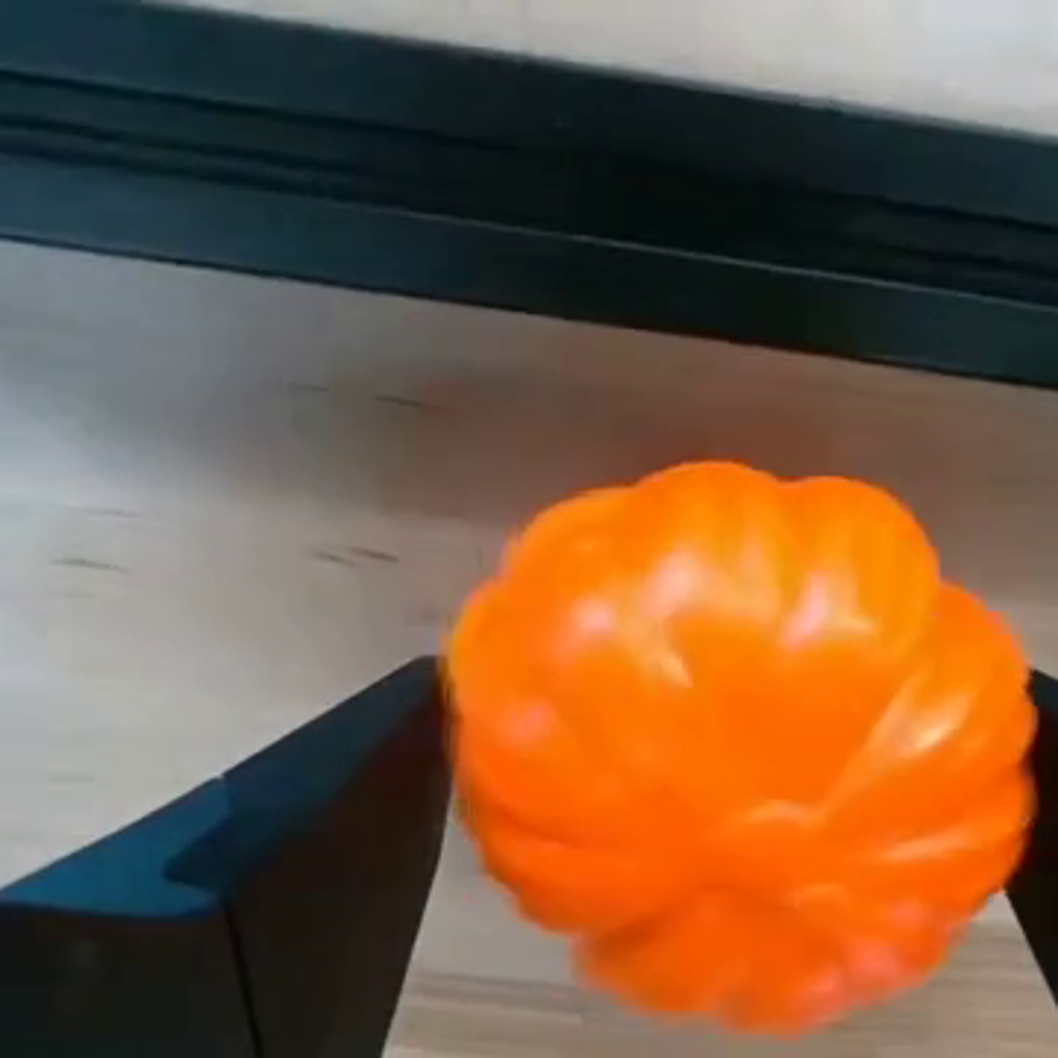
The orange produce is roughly 0.046 m across.
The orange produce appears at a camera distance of 0.076 m.
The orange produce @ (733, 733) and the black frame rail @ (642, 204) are 0.054 m apart.
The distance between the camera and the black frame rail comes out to 0.097 m.
